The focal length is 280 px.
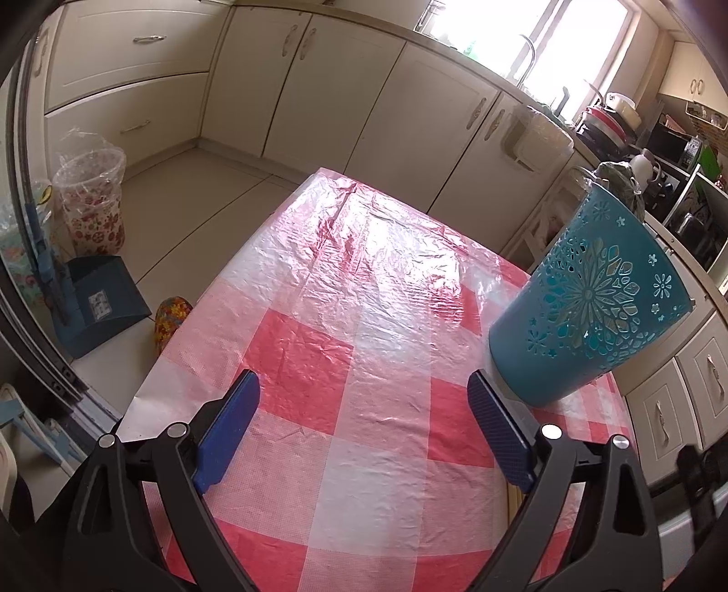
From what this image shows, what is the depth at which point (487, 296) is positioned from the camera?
0.270 m

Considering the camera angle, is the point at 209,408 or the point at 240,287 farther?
the point at 240,287

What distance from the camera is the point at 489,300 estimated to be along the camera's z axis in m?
0.267

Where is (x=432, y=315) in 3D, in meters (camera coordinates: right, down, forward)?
(0.055, 0.015, 0.213)

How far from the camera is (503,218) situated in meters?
0.994

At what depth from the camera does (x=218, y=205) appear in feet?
2.795

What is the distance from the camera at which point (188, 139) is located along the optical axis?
3.081 feet

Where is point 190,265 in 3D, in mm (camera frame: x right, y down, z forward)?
(-466, -83, 657)

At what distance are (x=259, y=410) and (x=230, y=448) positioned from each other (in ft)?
0.114

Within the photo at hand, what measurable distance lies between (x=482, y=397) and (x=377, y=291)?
0.121m

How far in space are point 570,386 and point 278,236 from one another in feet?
0.813

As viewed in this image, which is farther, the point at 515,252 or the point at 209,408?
the point at 515,252

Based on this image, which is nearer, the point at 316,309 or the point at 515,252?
the point at 316,309

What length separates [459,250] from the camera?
30.7 centimetres

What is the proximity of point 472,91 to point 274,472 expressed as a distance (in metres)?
1.079

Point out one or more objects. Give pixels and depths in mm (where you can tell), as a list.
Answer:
- blue dustpan (100, 305)
- lined bin (91, 205)
- holder (587, 301): 135 mm
- cloth (346, 328): 169 mm

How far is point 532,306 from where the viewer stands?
181 mm

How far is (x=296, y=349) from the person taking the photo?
0.476 ft
